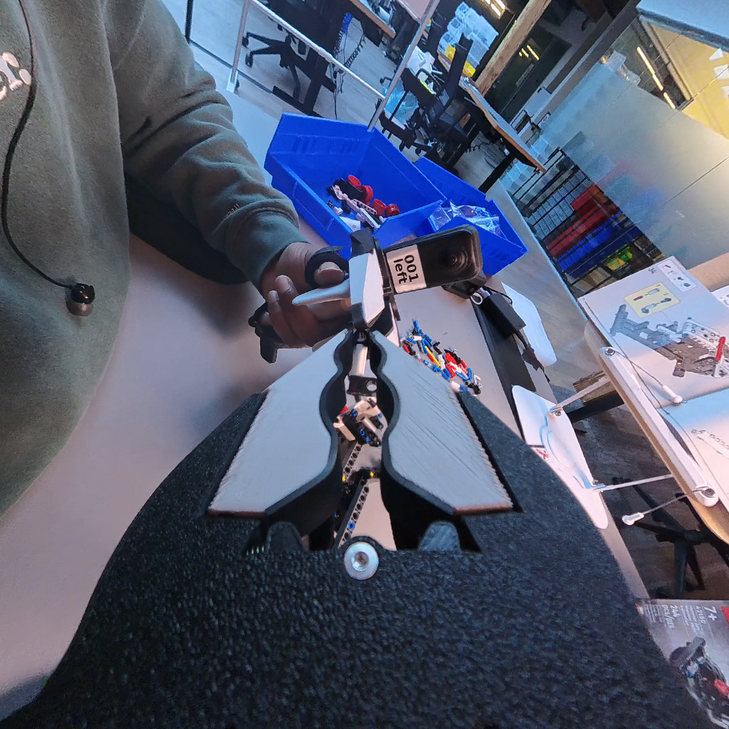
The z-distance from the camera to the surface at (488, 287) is 781 mm.
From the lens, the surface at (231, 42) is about 2450 mm away.
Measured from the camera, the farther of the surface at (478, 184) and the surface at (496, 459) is the surface at (478, 184).
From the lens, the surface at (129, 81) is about 258 mm away.
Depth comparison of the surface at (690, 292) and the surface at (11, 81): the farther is the surface at (690, 292).
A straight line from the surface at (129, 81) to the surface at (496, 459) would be 394 mm long.
